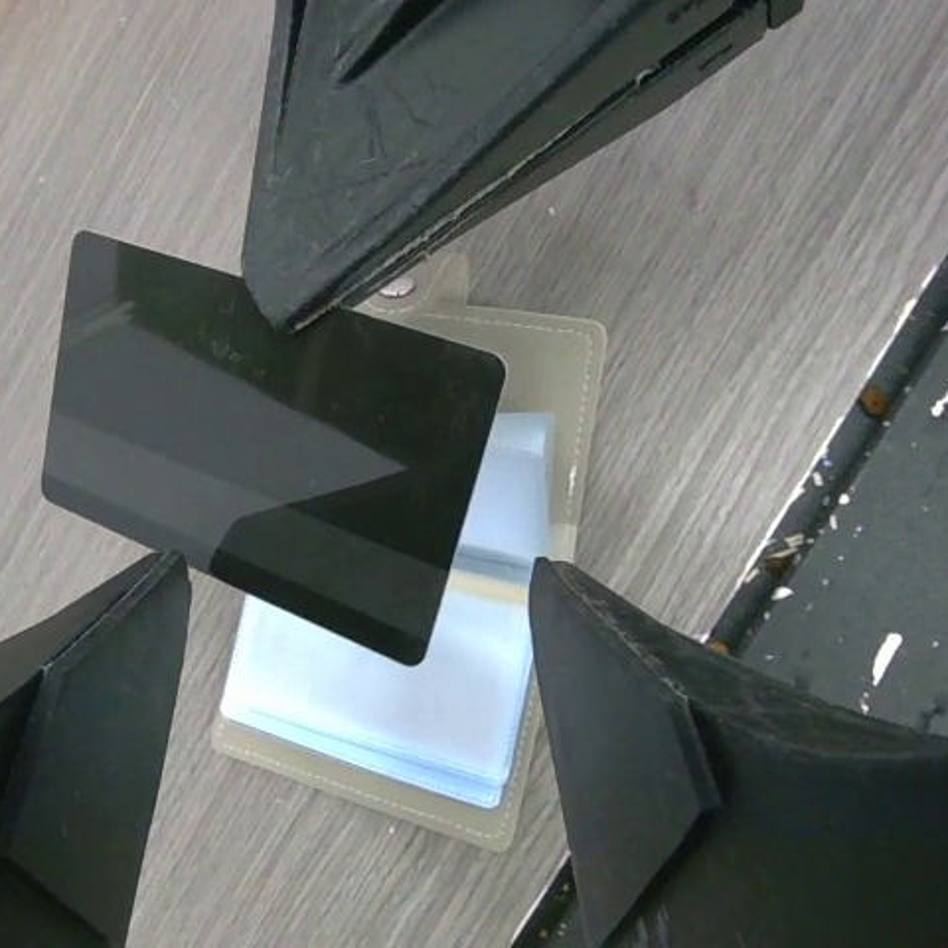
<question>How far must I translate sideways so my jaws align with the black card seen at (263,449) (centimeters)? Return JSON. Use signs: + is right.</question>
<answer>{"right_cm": -1.4}</answer>
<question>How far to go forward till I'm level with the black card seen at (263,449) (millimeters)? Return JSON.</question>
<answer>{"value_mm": 12}</answer>
